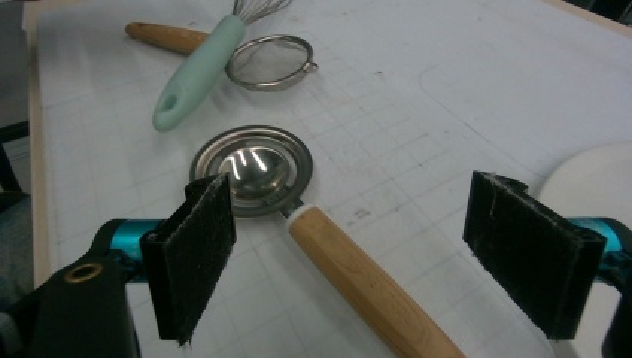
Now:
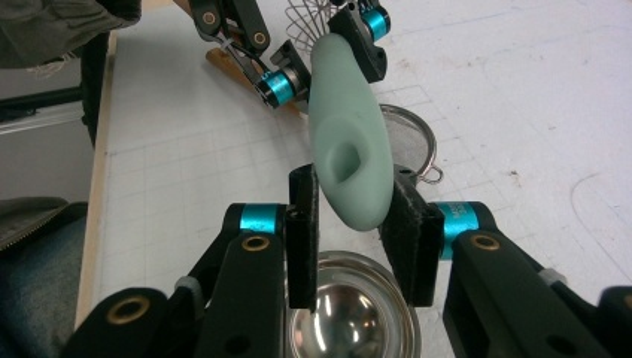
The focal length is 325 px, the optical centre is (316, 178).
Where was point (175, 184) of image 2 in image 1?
[111, 117]
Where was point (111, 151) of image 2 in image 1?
[46, 106]
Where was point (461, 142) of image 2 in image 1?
[340, 60]
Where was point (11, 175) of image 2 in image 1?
out of view
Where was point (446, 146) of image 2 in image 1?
[329, 64]
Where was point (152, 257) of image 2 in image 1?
[98, 164]
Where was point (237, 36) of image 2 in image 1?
moved
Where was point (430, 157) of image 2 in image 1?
[308, 58]
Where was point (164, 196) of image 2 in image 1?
[102, 126]
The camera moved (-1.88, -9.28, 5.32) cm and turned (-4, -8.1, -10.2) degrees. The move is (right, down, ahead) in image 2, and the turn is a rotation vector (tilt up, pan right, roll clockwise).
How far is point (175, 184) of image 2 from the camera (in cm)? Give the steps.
Match in image 1: (111, 117)
Lens distortion: small
With the camera's turn undone = (111, 117) rotated by (4, 8.1, 10.2) degrees = (182, 69)
Disparity in y = 69 - 184 = -115 px
Pixels from centre = 69 - 178 = -109 px
Depth = (focal length × move down - pixels from centre × move ahead) / disparity = (325 × (-9.28) - (-109) × 5.32) / (-115) = (-3016 - (-579.88)) / (-115) = -2436.12 / (-115) = 21.2 cm
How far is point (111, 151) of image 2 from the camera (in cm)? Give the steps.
Match in image 1: (46, 106)
Lens distortion: small
With the camera's turn undone = (46, 106) rotated by (4, 8.1, 10.2) degrees = (128, 50)
Disparity in y = 50 - 151 = -101 px
Pixels from centre = 50 - 178 = -128 px
Depth = (focal length × move down - pixels from centre × move ahead) / disparity = (325 × (-9.28) - (-128) × 5.32) / (-101) = (-3016 - (-680.96)) / (-101) = -2335.04 / (-101) = 23.1 cm
